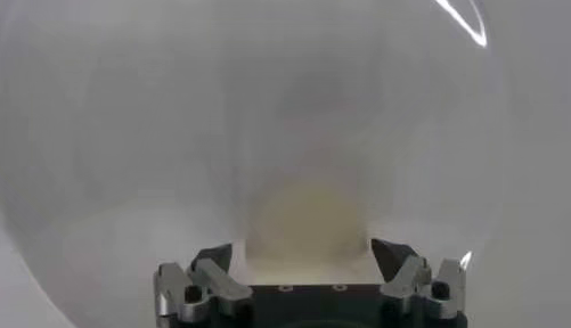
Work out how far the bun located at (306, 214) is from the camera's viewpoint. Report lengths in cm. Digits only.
25.3

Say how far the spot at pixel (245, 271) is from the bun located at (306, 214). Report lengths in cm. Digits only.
5.4

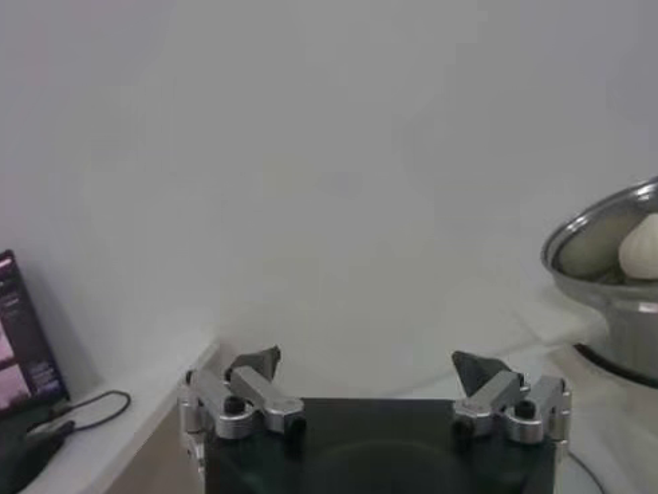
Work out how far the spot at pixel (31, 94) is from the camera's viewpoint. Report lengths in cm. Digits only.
72.9

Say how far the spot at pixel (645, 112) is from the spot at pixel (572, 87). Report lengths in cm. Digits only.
10.8

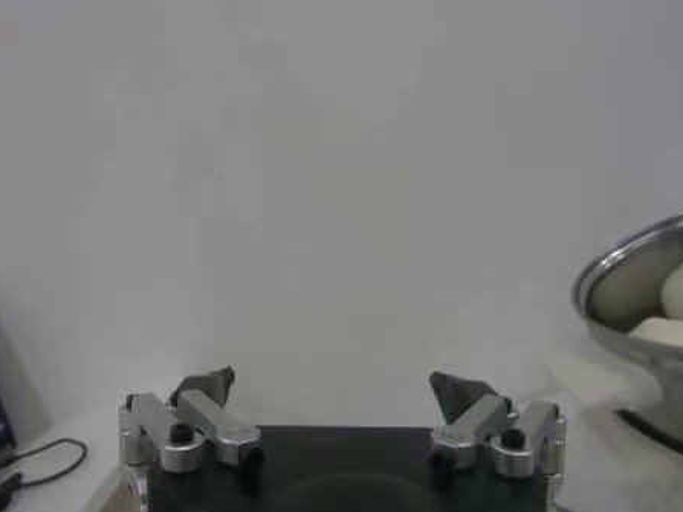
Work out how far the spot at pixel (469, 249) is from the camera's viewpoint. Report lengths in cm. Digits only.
66.5

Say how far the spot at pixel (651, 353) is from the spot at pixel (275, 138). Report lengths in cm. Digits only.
49.8

